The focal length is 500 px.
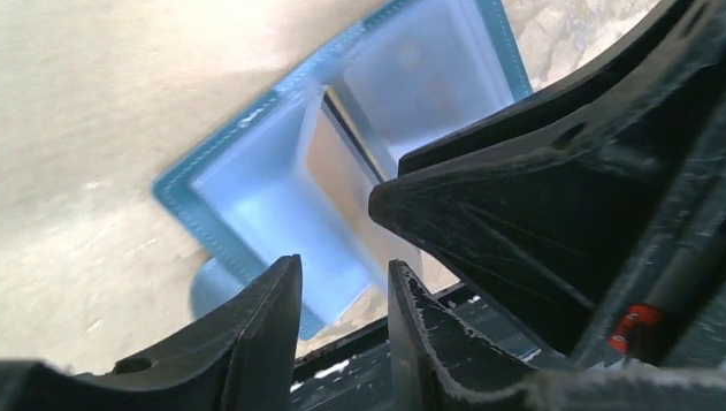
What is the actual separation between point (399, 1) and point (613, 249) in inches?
4.91

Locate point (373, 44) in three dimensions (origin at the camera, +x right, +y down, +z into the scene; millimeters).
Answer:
(4, -64, 195)

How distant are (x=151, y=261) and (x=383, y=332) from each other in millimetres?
127

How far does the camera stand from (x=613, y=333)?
12.8 cm

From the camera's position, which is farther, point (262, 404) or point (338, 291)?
point (338, 291)

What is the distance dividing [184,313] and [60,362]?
49 mm

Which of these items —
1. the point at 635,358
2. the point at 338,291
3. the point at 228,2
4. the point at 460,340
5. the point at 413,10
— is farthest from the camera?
the point at 338,291

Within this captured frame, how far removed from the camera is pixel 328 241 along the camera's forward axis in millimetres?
228

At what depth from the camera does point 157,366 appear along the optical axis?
0.235 feet

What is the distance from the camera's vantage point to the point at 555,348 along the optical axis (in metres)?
0.137

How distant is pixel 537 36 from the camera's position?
0.229 metres

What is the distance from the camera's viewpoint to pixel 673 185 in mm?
95

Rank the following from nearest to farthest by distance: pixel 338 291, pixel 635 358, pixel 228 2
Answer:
pixel 635 358 < pixel 228 2 < pixel 338 291

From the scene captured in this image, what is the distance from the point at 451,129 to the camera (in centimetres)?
23.0

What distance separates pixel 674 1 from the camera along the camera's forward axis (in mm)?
115

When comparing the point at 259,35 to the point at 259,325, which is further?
the point at 259,35

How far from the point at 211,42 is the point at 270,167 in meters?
0.053

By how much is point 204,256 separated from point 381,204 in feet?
0.283

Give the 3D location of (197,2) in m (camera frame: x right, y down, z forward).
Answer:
(-0.056, -0.069, 0.165)

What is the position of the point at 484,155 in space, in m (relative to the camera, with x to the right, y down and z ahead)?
(0.033, -0.014, 0.134)

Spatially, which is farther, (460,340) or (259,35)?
(259,35)

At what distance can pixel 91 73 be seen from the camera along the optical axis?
6.34 inches

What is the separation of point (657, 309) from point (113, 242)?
18.0cm
